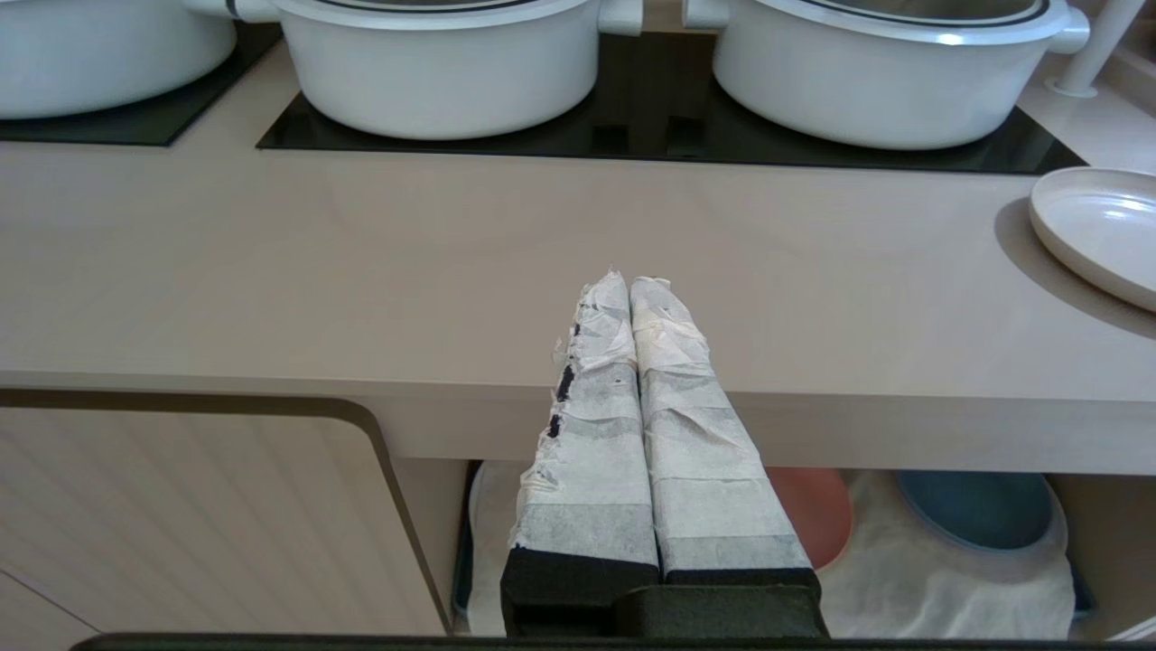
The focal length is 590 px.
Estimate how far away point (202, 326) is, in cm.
38.9
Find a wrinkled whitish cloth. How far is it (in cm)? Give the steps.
Pixel: (913, 586)
Endpoints: (842, 554), (1065, 557)
Size in the image = sqrt((1065 - 842)^2 + (557 - 554)^2) = 223 px
Real size: about 27.5 cm
Depth = focal length * real size / size in the image = 590 * 27.5 / 223 = 72.8 cm
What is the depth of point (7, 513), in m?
0.480
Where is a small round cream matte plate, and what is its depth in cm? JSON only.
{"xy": [1094, 204], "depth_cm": 53.4}
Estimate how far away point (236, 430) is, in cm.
39.5
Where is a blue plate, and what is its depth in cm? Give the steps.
Pixel: (989, 507)
Endpoints: (913, 509), (1052, 512)
Size in the image = sqrt((1052 - 913)^2 + (512 - 509)^2) = 139 px
Real size: about 18.0 cm
Depth = focal length * real size / size in the image = 590 * 18.0 / 139 = 76.4 cm
